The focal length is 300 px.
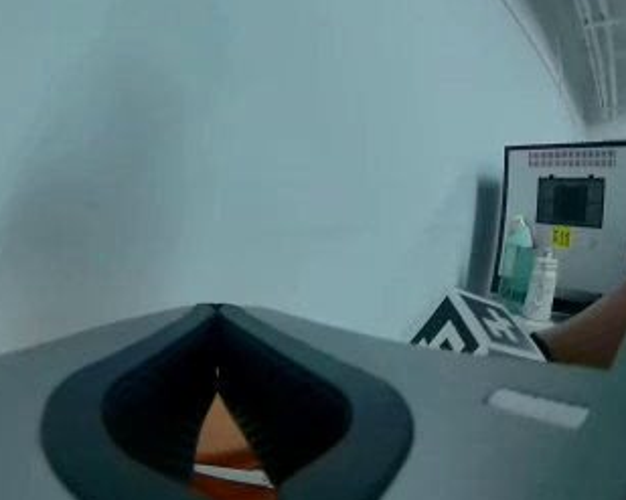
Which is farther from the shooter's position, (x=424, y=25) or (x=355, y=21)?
(x=424, y=25)

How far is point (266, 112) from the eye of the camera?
0.467 meters

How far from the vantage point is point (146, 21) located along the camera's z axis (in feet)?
0.993

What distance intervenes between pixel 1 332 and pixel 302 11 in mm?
738

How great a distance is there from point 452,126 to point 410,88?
245 millimetres

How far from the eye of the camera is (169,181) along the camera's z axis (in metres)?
0.390

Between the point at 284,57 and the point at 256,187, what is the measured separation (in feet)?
0.785

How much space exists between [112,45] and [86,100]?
89 millimetres

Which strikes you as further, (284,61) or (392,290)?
(392,290)

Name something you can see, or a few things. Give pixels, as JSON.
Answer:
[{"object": "monitor", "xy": [574, 215]}]

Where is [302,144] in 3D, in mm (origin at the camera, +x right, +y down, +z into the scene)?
(-12, -184, 530)

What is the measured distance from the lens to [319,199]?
0.581 m

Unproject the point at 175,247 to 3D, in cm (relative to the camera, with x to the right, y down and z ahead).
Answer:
(-19.6, 0.4, 42.1)

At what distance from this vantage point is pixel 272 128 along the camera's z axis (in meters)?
0.482

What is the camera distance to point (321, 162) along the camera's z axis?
567 millimetres

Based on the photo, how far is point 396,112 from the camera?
693mm

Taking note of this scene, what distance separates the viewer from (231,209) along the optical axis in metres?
0.466

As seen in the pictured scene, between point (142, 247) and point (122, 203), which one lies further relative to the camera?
point (142, 247)
